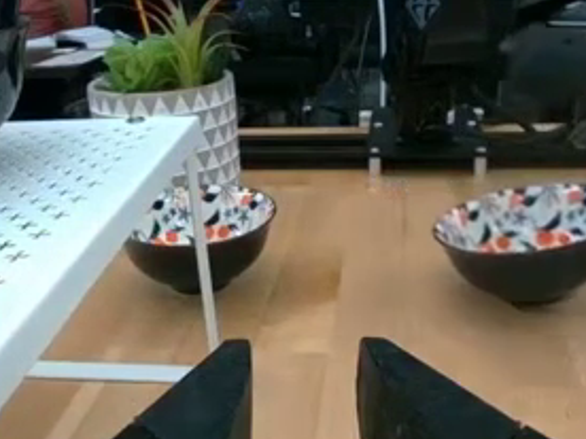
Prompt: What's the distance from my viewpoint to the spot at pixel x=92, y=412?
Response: around 37 centimetres

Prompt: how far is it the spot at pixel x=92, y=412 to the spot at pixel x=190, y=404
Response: around 32 centimetres

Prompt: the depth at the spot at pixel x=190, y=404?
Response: around 8 centimetres

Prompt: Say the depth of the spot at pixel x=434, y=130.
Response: around 74 centimetres

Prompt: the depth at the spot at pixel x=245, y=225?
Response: around 50 centimetres

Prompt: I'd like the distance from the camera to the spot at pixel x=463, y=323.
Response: around 44 centimetres

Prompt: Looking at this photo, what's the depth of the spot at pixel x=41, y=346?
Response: around 17 centimetres

